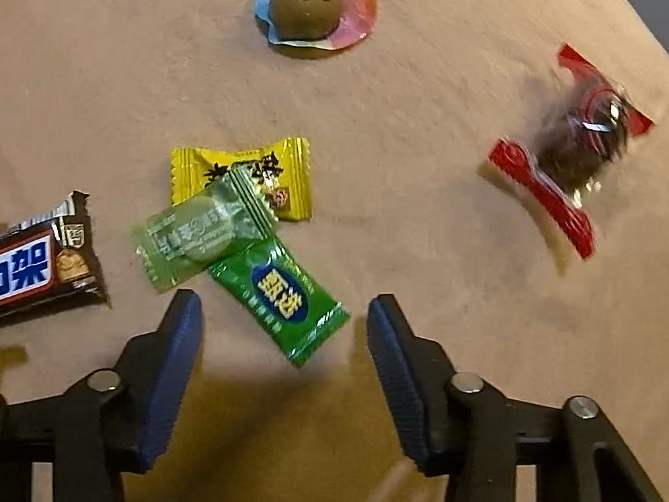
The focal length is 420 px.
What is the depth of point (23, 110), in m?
0.147
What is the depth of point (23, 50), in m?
0.151
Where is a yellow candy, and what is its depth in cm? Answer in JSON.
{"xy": [279, 168], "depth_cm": 13.7}
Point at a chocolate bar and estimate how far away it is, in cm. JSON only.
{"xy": [40, 262], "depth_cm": 11.9}
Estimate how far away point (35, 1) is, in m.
0.154
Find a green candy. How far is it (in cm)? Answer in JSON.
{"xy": [290, 305], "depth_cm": 13.2}
